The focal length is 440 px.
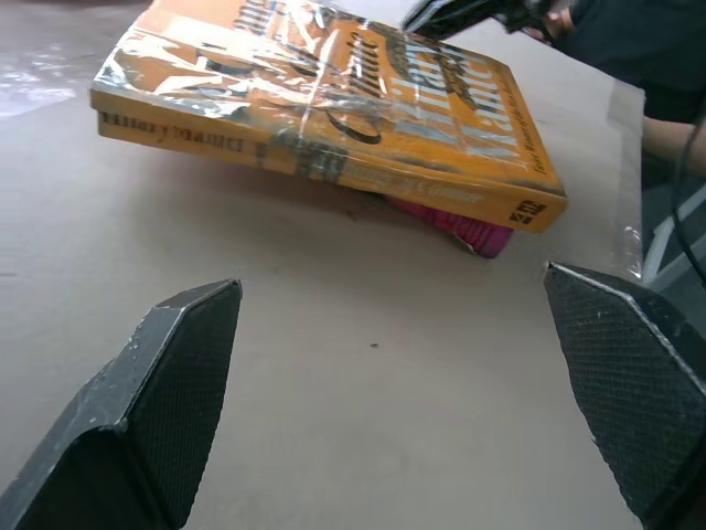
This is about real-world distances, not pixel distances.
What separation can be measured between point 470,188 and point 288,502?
0.145 m

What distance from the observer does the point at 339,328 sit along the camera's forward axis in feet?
0.554

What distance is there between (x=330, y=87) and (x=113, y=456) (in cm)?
19.2

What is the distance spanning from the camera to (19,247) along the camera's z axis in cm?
15.4

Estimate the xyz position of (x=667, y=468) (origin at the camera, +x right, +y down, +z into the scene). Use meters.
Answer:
(0.046, 0.029, 0.062)

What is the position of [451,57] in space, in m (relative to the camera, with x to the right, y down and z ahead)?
(0.064, -0.136, 0.282)

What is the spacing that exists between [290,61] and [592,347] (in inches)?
7.65

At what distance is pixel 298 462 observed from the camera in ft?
0.427

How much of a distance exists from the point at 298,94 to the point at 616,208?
24.1cm

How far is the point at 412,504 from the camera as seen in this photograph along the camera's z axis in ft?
0.431

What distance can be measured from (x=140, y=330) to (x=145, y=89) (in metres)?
0.133

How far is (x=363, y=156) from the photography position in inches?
7.24

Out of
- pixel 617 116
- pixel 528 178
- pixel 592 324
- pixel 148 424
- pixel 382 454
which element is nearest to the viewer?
pixel 148 424

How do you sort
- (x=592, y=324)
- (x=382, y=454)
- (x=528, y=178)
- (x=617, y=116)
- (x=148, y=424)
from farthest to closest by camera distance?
(x=617, y=116)
(x=528, y=178)
(x=382, y=454)
(x=592, y=324)
(x=148, y=424)

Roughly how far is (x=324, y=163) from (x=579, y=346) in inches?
4.99

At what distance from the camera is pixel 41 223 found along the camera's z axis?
0.164 meters

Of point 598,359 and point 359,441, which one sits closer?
point 598,359

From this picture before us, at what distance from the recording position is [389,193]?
194 millimetres

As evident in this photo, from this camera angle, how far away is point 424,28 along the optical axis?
0.287m

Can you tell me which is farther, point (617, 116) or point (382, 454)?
point (617, 116)

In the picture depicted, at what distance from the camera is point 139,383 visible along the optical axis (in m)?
0.060

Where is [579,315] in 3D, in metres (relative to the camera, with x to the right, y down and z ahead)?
(0.045, 0.010, 0.086)

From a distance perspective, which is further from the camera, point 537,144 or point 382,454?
point 537,144
